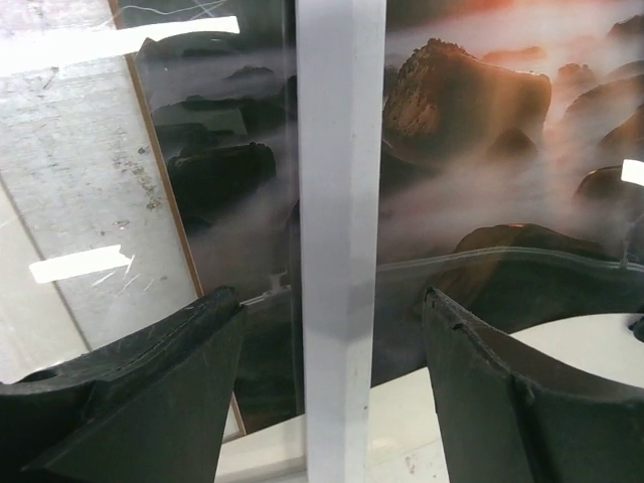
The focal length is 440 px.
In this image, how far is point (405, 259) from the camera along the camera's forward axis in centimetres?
18.9

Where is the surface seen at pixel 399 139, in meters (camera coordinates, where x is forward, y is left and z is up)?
(0.170, -0.031, 0.040)

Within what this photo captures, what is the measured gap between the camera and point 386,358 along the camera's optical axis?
204mm

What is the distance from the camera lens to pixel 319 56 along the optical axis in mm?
152

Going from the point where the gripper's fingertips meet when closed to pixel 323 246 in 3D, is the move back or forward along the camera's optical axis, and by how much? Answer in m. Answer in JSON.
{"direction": "forward", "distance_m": 0.027}

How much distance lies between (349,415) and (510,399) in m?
0.158

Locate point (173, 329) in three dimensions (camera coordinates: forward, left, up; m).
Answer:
(0.103, 0.034, -0.021)

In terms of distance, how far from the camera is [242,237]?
0.169 metres

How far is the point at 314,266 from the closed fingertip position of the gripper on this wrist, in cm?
3.1

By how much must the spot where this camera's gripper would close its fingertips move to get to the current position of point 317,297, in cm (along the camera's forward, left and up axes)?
(3.4, 0.5, -0.5)

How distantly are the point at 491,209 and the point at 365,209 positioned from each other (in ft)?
0.198

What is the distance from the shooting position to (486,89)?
0.171m

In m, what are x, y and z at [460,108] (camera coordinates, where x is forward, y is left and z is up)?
(0.171, -0.055, 0.053)

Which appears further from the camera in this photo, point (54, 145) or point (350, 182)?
point (350, 182)

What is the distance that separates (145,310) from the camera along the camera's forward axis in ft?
0.556

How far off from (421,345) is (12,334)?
0.547 feet

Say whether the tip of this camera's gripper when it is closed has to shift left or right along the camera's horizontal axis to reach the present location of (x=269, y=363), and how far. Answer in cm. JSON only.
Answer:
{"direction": "left", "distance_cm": 2.6}

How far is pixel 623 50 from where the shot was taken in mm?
180

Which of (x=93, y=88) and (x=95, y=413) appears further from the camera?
(x=93, y=88)

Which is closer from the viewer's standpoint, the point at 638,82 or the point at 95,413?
the point at 95,413

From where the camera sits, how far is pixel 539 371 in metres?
0.076

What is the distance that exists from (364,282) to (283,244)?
0.040 meters

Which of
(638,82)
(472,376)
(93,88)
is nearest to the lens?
(472,376)

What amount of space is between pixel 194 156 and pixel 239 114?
0.071 ft

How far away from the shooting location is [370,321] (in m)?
0.194

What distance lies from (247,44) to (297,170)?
1.80 inches

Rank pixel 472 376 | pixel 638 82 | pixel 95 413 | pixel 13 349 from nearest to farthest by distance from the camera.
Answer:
pixel 95 413 → pixel 472 376 → pixel 13 349 → pixel 638 82
